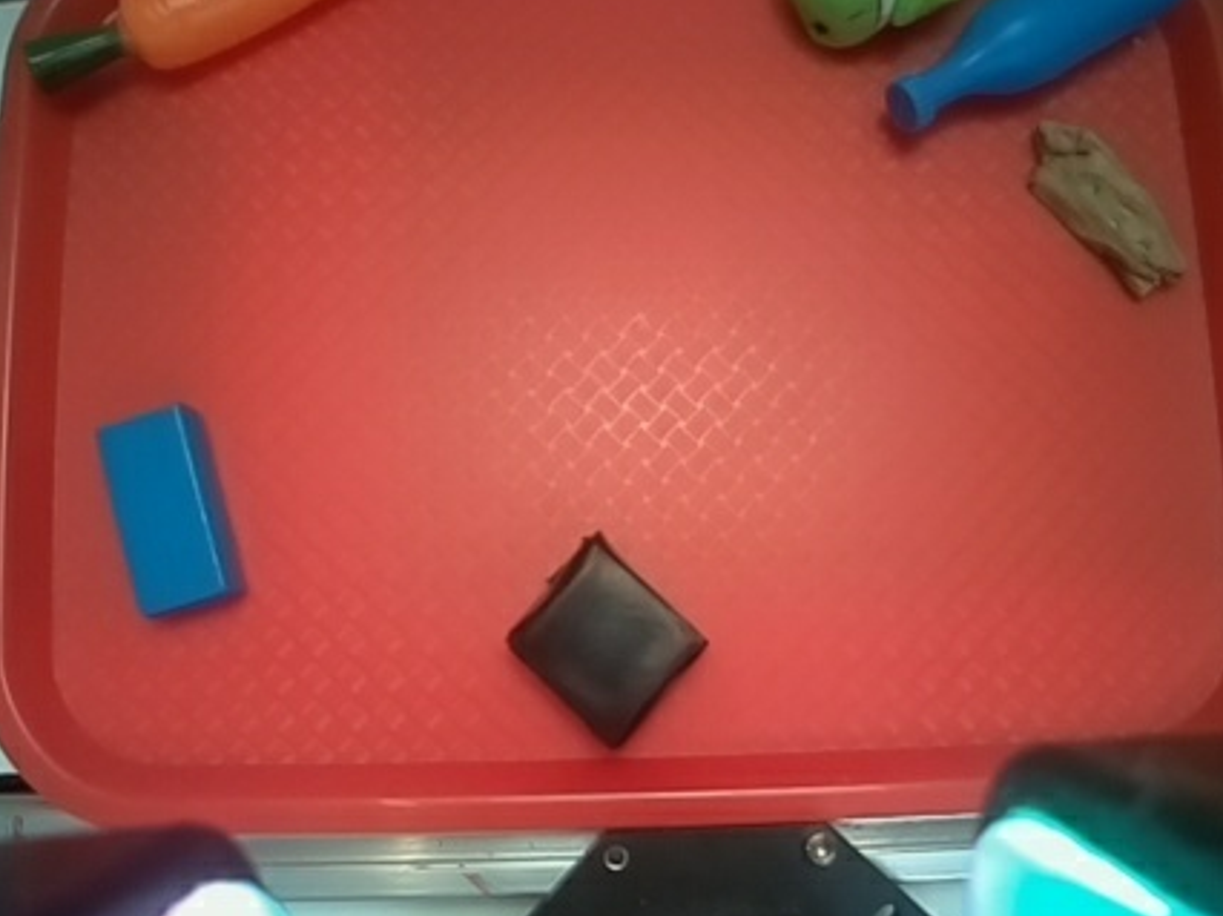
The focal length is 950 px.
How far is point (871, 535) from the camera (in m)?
0.293
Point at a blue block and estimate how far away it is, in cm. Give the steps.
Location: (167, 509)
Opposite edges: (144, 415), (193, 610)
Size in pixels = sqrt((193 - 144)^2 + (610 - 415)^2) = 201 px
True size ≈ 6.2 cm
Depth = focal length * true size / size in pixels = 950 * 6.2 / 201 = 29.3 cm
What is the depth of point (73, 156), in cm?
30.0
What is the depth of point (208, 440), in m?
0.294
